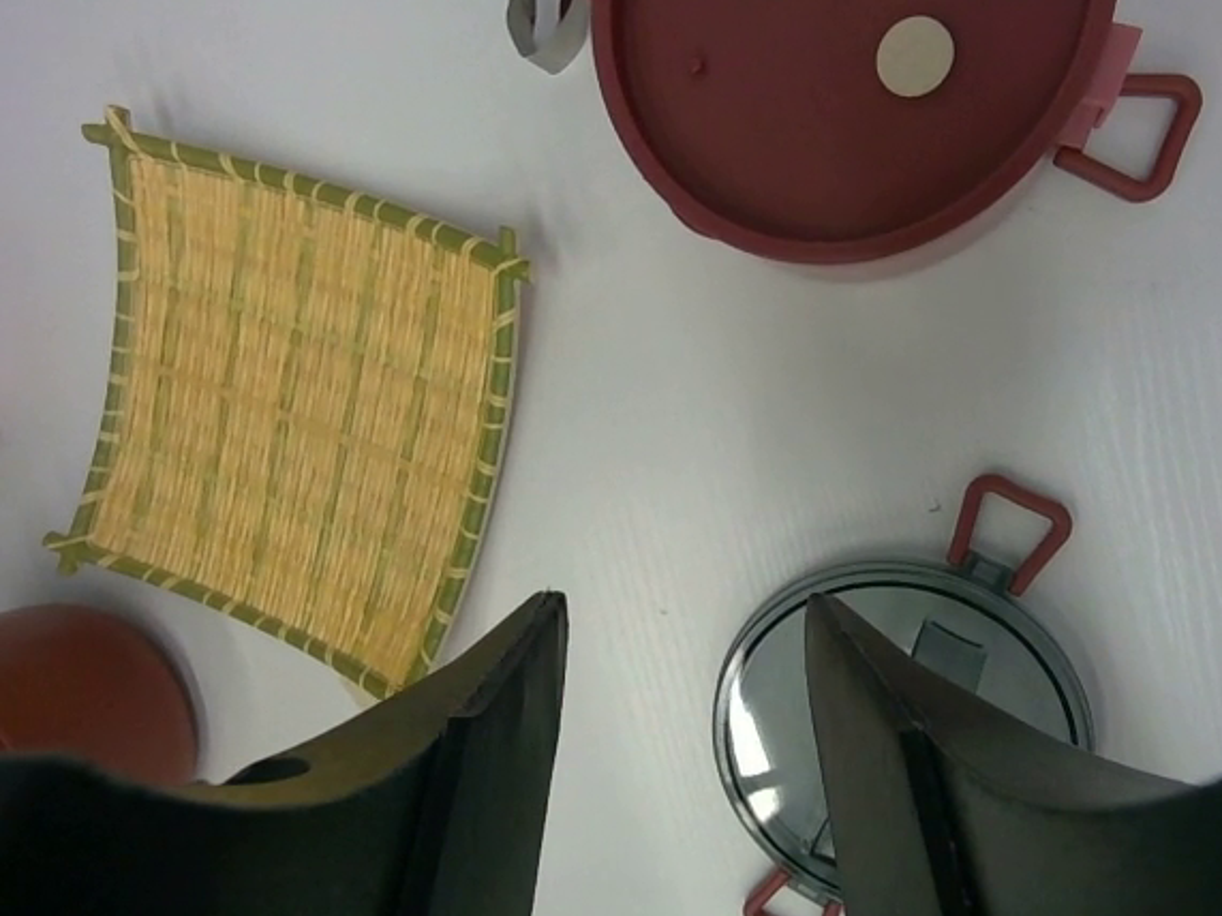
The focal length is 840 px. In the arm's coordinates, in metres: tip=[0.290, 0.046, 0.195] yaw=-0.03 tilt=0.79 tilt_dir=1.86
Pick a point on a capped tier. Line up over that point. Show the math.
Capped tier: pixel (835, 133)
Where the gripper would land: (832, 492)
Error right in the image ≈ 0.010 m
Error up in the image ≈ 0.112 m
Image right, in the arm's axes = (cos(yaw), sin(yaw)) = (cos(-0.03), sin(-0.03)) = (1.000, -0.030)
Image up, in the arm's axes = (-sin(yaw), cos(yaw)) = (0.030, 1.000)
Move = error right · image right + error up · image up = 0.010 · (1.000, -0.030) + 0.112 · (0.030, 1.000) = (0.013, 0.112) m
Target = tip + move = (0.290, 0.046) + (0.013, 0.112) = (0.303, 0.158) m
Length of the move = √(0.013² + 0.112²) = 0.113 m
Lined up to begin with (within 0.02 m)? 0.113 ≥ 0.02, so no
